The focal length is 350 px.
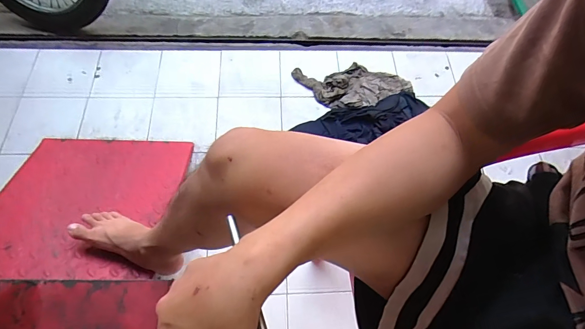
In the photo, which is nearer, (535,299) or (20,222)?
(535,299)

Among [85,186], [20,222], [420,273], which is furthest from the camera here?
[85,186]

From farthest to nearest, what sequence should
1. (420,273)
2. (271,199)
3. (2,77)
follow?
1. (2,77)
2. (420,273)
3. (271,199)

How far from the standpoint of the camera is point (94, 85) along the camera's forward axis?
1114 mm

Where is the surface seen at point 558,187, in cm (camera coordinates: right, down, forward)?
(28.8, 2.5, 37.6)

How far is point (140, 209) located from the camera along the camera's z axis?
833mm

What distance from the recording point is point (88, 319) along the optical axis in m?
0.52

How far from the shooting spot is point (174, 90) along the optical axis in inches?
44.14

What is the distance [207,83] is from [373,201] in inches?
38.07

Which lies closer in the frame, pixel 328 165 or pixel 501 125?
pixel 501 125

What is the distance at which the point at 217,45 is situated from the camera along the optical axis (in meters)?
1.22

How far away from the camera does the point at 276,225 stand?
10.71 inches

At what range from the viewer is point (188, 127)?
1.05 metres

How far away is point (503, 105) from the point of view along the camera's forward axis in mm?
287

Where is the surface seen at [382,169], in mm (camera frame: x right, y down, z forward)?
(78, 4, 299)

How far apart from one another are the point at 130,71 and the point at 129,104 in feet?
0.51

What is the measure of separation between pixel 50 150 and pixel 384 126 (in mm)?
958

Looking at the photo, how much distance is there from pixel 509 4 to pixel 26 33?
1.89 metres

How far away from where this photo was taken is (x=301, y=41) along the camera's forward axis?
1256mm

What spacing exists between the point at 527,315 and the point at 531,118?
0.20m

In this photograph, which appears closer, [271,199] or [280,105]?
[271,199]

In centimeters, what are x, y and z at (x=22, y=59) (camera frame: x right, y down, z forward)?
(-86.2, -33.4, 111.1)

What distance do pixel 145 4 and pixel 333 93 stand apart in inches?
34.25
